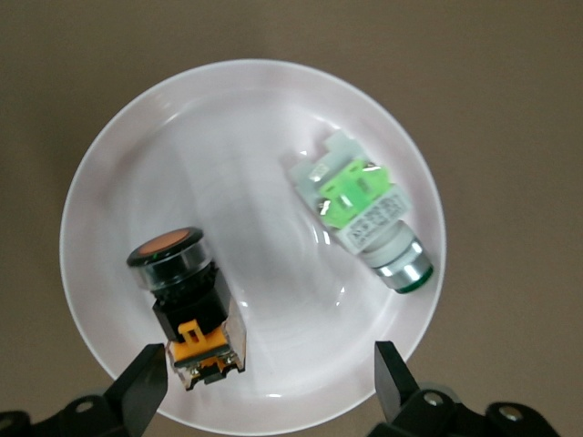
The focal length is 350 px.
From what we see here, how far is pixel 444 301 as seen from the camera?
0.658ft

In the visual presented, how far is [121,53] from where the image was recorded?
0.171m

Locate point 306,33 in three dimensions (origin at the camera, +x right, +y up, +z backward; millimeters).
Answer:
(7, 94, -177)

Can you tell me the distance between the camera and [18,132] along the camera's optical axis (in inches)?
6.77

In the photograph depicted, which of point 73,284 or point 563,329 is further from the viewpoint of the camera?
point 563,329

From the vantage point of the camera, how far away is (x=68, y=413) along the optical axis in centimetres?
10.0

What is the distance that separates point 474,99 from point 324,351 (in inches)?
6.25

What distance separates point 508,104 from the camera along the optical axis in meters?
0.189

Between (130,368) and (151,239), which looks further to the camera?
(151,239)

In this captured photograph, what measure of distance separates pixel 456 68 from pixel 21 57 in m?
0.218

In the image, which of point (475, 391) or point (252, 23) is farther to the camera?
point (475, 391)

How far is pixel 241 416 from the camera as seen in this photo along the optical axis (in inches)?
7.30

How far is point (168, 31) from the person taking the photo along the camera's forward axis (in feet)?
0.563

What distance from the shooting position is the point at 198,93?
164 millimetres

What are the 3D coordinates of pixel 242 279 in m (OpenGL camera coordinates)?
(-0.027, -0.032, -0.187)

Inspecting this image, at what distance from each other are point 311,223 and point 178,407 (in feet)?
0.384

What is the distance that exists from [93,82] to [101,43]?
19mm

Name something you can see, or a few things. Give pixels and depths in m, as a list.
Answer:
- orange switch [187, 310]: 0.150 m
